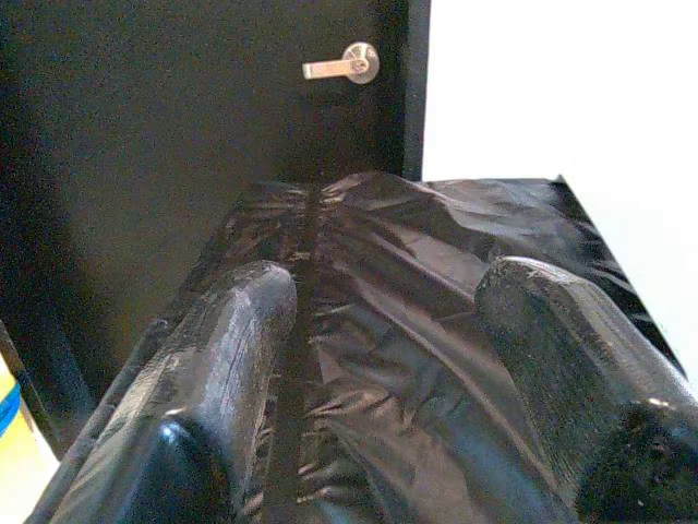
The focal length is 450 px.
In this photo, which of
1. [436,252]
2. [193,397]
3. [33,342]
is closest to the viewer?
[193,397]

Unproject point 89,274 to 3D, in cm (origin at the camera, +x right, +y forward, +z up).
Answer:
(-56.0, 91.8, -2.9)

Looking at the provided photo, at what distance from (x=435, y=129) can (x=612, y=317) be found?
68.3cm

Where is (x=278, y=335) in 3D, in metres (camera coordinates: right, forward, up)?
(-0.015, 0.089, -0.015)

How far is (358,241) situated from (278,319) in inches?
14.49

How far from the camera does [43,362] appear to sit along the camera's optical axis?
0.883 m

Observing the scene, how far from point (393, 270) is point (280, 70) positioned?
521 millimetres

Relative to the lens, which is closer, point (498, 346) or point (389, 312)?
point (498, 346)

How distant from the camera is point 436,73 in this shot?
26.58 inches

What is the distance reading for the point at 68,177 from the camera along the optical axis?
0.836 m

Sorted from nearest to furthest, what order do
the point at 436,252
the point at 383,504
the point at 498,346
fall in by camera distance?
1. the point at 498,346
2. the point at 383,504
3. the point at 436,252

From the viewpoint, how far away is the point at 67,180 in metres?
0.839

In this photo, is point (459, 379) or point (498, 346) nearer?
point (498, 346)

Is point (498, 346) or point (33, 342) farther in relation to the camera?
point (33, 342)

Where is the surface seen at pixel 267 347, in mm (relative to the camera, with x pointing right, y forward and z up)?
(-16, 81, -16)

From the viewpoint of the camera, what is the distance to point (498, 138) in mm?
711

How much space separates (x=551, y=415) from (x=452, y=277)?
318 mm

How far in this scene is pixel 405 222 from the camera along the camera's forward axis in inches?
19.50

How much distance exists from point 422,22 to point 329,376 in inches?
22.97

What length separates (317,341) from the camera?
0.310 meters

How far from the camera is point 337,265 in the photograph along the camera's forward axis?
411 millimetres

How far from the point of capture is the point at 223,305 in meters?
0.073

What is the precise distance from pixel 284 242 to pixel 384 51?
46.7 cm
